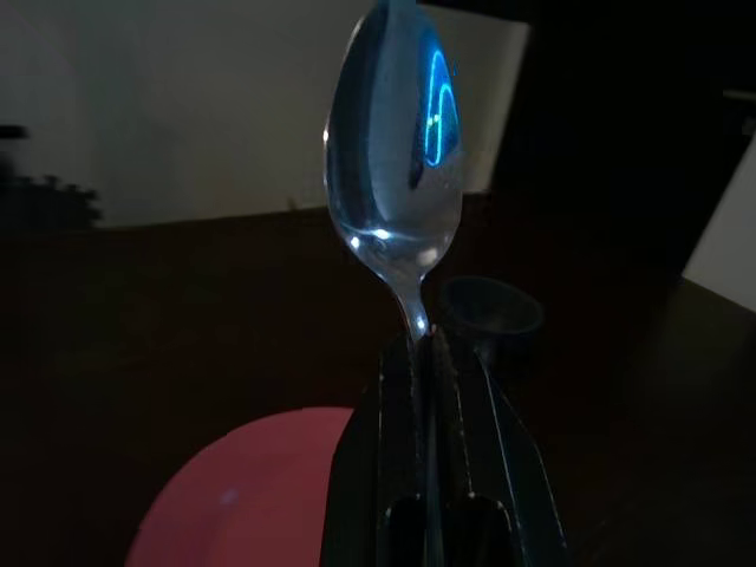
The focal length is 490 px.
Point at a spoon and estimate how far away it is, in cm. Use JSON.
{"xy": [392, 141], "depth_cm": 11.5}
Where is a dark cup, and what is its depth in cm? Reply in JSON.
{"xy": [487, 312], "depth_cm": 46.2}
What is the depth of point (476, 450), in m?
0.070
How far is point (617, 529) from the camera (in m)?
0.313
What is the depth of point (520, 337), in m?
0.424
